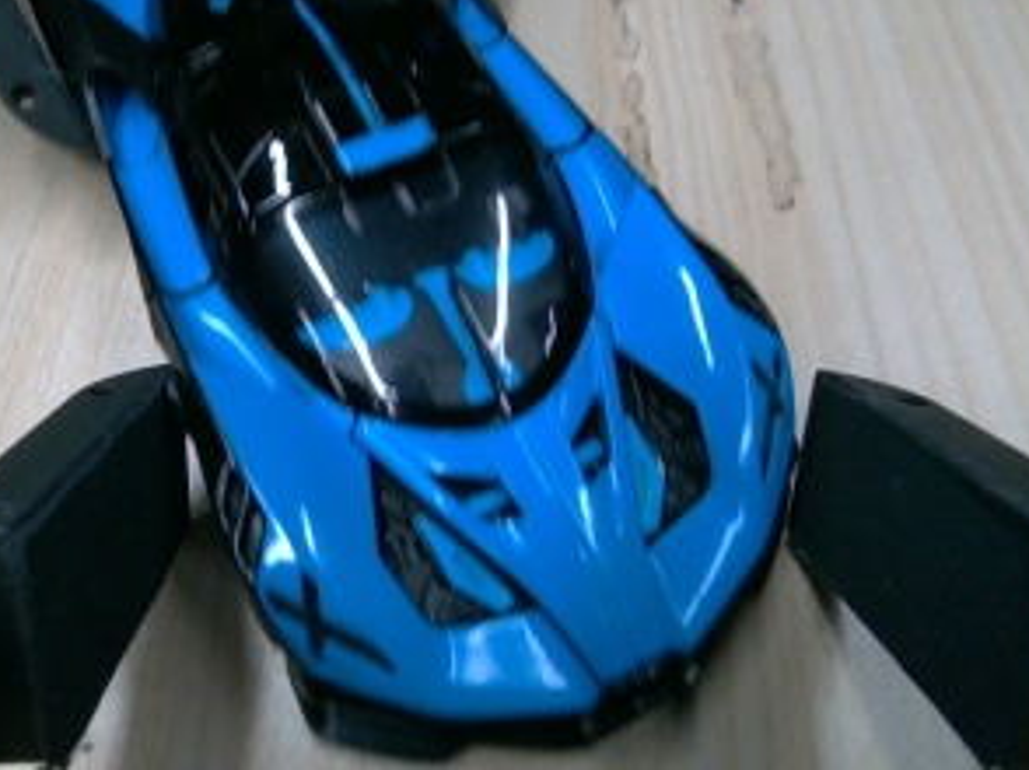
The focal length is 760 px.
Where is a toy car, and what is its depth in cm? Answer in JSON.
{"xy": [484, 358], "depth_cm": 8.6}
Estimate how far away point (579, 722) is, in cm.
7.9
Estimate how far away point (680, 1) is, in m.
0.156
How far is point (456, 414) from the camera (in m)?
0.084
